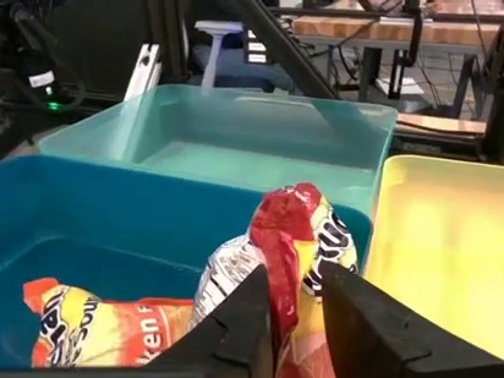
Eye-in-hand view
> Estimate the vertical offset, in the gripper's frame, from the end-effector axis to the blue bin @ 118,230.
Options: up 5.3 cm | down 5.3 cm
down 5.3 cm
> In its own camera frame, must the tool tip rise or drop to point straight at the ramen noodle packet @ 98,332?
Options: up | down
down
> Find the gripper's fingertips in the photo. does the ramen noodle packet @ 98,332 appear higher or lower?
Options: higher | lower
lower
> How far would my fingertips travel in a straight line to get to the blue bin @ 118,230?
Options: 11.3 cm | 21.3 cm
21.3 cm
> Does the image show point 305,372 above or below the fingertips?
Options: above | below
below
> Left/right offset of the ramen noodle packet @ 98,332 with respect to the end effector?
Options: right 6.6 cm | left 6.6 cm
left 6.6 cm
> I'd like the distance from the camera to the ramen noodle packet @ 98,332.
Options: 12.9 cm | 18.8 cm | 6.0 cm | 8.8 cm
12.9 cm
